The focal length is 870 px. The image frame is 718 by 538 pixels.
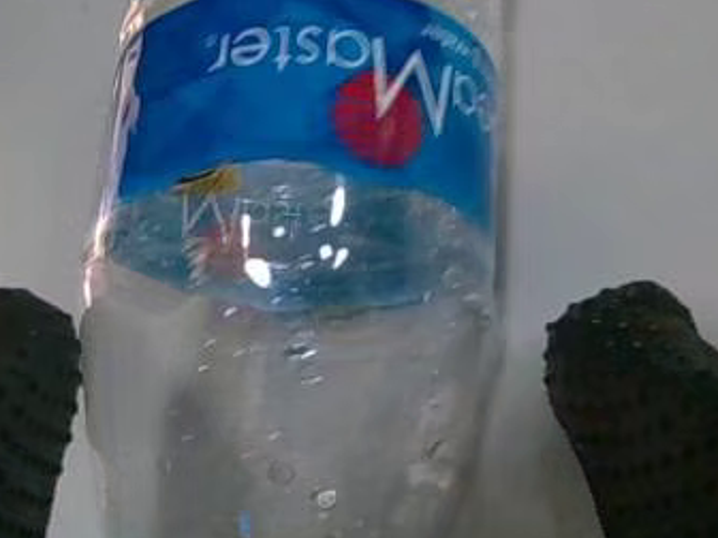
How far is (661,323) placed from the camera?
0.086 meters

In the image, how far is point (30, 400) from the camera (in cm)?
8.1

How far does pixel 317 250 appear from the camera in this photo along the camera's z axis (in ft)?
0.314

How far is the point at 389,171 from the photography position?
0.098 meters

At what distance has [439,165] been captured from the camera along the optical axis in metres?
0.101

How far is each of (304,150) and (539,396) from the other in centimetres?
4.2

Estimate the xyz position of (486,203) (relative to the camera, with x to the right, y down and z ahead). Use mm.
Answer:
(15, -8, 107)

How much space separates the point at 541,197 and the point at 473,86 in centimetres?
2.5

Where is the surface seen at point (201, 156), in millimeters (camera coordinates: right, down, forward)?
(-18, -13, 99)

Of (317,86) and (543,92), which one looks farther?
(543,92)

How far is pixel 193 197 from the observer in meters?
0.098

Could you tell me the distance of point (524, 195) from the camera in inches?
5.03

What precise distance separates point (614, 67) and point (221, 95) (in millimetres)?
61

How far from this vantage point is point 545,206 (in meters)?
0.125

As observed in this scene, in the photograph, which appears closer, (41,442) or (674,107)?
(41,442)

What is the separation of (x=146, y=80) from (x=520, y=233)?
56 millimetres

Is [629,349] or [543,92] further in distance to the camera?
[543,92]

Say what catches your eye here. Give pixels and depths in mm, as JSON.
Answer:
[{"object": "plastic bottle", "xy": [300, 314], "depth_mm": 94}]
